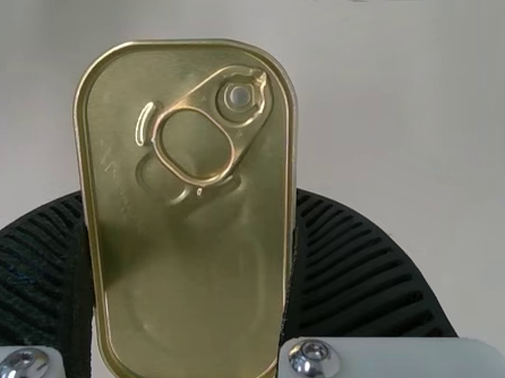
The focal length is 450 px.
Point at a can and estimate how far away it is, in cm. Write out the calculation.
Position in the image: (185, 122)
Edges: (86, 217), (293, 217)
Size in pixels = 293 − 86 = 207 px
Actual size ≈ 4.9 cm
Depth = focal length × actual size / size in pixels = 450 × 4.9 / 207 = 10.7 cm
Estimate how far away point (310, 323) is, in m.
0.08
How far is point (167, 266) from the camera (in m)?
0.11
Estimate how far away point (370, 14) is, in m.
0.37
